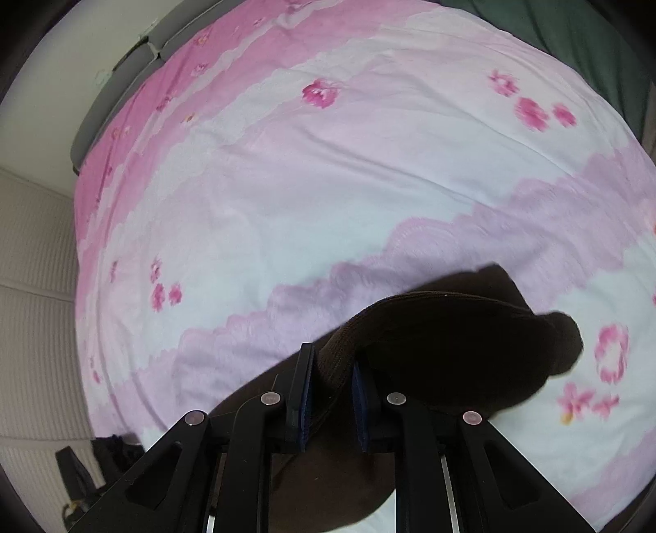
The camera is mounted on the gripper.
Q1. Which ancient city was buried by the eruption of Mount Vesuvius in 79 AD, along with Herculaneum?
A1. Pompeii was buried by that eruption.

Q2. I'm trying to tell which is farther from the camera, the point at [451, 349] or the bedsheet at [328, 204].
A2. bedsheet

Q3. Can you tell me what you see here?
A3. Two black gripper jaws are at a piece of dark brown cloth lying on a white, pink and purple floral bed covering.

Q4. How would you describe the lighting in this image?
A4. Fairly bright and even

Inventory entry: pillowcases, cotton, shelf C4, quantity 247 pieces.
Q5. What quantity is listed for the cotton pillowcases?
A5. 247 pieces

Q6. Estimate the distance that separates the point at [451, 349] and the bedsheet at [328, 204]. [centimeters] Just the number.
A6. 18

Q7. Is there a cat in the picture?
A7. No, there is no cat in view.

